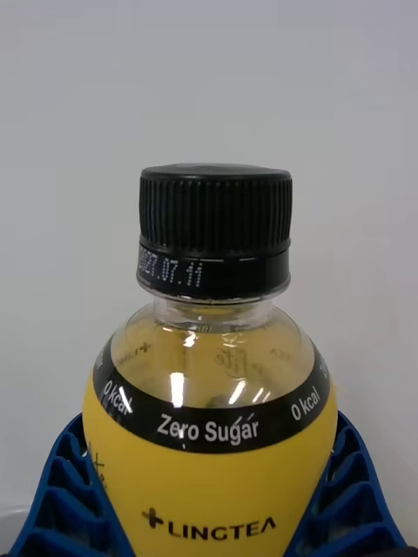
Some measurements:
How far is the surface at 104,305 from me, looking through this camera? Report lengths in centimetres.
Approx. 25cm

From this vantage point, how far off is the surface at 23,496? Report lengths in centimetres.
Approx. 32cm

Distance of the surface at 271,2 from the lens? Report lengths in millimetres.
Approx. 193mm

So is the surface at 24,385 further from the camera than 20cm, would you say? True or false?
True

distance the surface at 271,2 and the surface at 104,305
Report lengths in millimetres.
Approx. 218mm

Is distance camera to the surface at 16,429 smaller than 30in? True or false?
True

